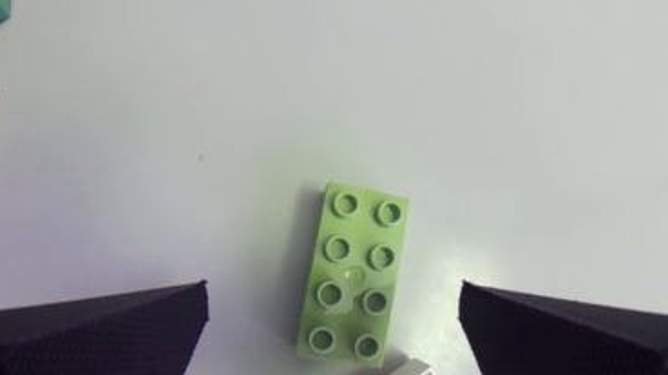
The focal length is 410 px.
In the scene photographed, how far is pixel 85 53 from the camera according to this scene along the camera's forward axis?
16.5 centimetres

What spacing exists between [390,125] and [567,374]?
0.428ft

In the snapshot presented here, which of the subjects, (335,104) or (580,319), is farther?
(335,104)

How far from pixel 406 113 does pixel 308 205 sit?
6.0 centimetres

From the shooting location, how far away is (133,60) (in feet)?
0.55

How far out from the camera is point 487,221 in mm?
173

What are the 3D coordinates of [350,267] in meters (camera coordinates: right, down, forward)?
(0.006, 0.028, 0.142)

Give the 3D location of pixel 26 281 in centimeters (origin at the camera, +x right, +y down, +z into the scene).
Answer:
(-13.4, 4.1, 13.9)

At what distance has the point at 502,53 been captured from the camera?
0.637 ft

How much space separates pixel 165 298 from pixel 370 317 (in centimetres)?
7.5

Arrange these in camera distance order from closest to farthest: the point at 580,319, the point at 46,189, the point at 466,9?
1. the point at 580,319
2. the point at 46,189
3. the point at 466,9

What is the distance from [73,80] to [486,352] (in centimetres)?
19.8

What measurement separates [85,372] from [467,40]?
0.20 metres

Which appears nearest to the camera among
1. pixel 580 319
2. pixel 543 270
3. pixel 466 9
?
pixel 580 319

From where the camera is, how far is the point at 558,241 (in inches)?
6.91

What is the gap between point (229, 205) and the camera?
0.523 feet

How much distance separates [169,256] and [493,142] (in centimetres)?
15.0

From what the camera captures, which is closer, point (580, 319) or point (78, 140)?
point (580, 319)

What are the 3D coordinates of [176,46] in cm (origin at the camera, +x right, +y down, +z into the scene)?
(-7.2, -6.4, 17.1)

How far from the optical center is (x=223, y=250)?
155mm

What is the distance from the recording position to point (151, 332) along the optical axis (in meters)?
0.08

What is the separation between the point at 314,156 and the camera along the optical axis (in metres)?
0.17

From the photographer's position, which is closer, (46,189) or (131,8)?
(46,189)
